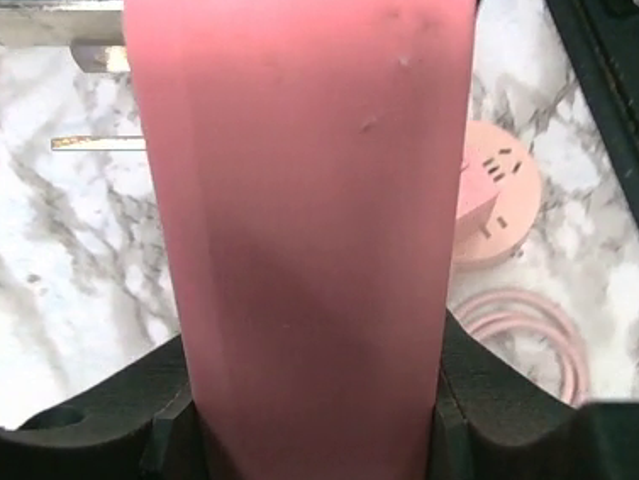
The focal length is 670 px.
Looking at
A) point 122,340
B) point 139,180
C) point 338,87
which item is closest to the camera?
point 338,87

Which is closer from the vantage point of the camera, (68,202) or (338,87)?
(338,87)

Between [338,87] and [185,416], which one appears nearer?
[338,87]

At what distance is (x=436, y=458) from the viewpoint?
84mm

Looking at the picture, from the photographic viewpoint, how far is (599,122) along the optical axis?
0.472 m

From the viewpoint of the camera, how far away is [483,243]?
1.394ft

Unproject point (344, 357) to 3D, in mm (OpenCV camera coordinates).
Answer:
(3, 14, 81)

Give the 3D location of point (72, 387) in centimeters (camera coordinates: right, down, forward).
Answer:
(-16.5, 9.8, 45.9)

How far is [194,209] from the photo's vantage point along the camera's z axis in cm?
7.0

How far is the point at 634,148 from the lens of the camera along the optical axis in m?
0.464

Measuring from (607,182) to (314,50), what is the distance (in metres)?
0.443

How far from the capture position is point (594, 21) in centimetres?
49.1

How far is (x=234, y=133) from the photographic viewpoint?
0.065m

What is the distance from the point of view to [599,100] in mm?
478

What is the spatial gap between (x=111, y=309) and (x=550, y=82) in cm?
35.6

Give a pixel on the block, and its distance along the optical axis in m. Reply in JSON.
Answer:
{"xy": [299, 134], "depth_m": 0.065}

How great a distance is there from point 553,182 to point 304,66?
43.2 centimetres
